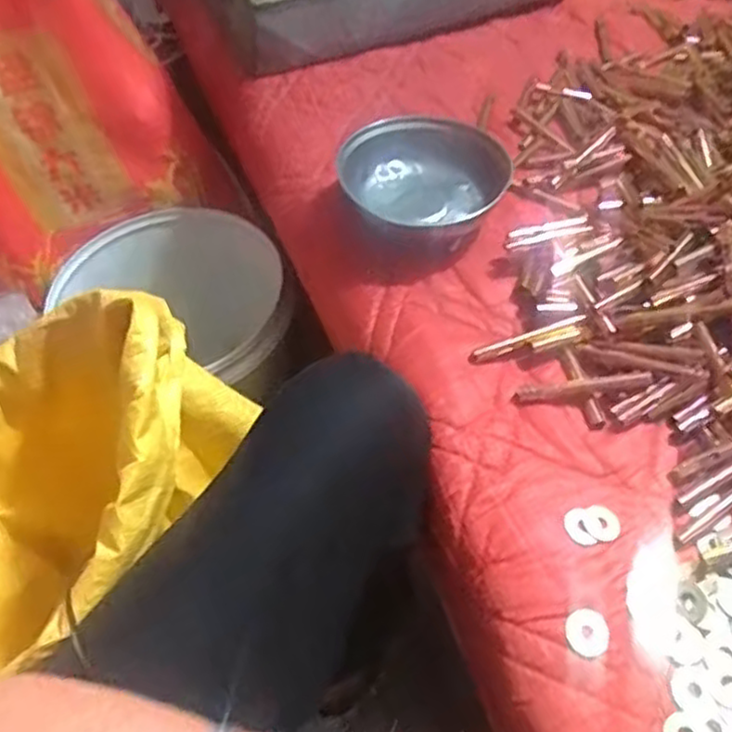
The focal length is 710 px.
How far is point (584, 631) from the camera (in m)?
0.385
